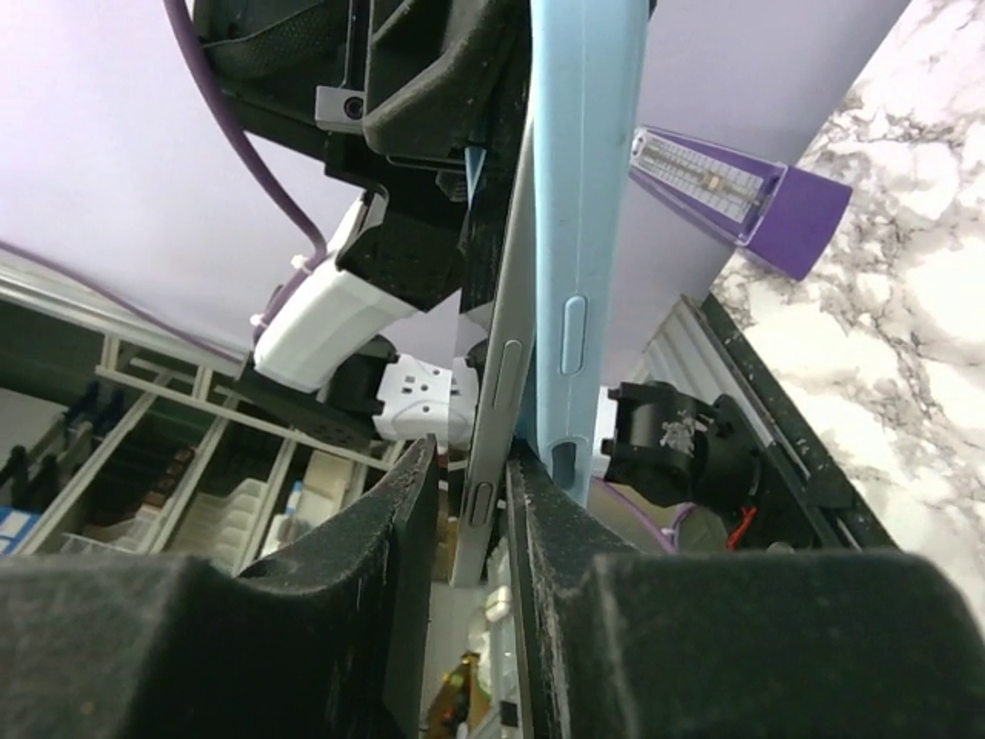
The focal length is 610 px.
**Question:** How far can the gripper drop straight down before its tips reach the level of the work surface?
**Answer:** around 13 inches

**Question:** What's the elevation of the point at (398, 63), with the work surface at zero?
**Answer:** around 15 inches

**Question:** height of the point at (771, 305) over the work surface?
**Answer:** around 0 inches

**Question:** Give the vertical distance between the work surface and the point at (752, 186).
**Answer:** around 3 inches

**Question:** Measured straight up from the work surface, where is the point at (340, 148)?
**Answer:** around 16 inches

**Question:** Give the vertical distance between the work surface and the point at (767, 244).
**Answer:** around 2 inches

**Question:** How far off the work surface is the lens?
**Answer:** around 15 inches

